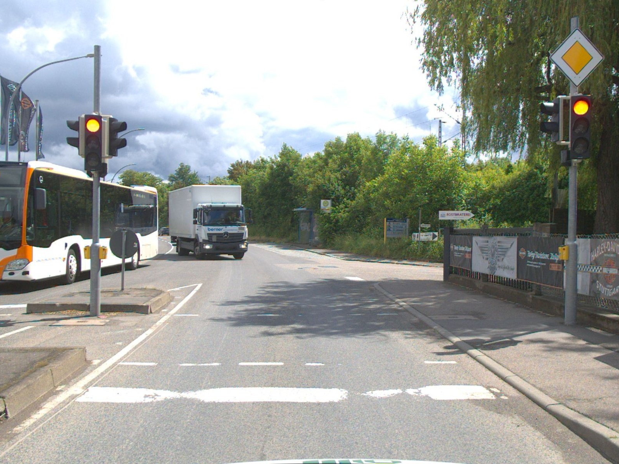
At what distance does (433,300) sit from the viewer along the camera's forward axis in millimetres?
12391

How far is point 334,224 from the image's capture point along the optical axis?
148 ft

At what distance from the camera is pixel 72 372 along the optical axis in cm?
634

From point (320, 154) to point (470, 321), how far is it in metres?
41.8

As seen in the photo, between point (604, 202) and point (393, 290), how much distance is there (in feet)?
31.3

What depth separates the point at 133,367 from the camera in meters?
6.78

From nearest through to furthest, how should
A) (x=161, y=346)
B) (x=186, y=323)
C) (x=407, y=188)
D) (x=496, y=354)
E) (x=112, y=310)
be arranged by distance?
(x=496, y=354) < (x=161, y=346) < (x=186, y=323) < (x=112, y=310) < (x=407, y=188)

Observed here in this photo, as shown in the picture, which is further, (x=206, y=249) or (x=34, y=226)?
(x=206, y=249)

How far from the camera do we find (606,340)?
7847 millimetres

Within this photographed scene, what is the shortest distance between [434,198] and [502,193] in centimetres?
466

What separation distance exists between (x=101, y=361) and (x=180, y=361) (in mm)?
861

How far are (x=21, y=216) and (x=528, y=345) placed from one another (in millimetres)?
12858

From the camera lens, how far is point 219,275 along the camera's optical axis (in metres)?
20.1

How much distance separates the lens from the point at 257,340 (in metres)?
8.38

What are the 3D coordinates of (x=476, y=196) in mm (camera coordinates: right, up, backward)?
(10282, 2071, -38203)

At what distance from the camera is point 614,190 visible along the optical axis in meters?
19.8

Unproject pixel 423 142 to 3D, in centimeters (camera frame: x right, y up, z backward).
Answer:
(672, 504, -3676)

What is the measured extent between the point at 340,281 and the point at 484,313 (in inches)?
285

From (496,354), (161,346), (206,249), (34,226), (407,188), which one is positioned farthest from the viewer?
(407,188)

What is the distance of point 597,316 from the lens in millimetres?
8947

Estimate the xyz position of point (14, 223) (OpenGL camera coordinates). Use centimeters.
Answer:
(-730, 20, -1559)

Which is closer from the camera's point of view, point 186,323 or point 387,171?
point 186,323

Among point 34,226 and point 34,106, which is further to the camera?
point 34,106
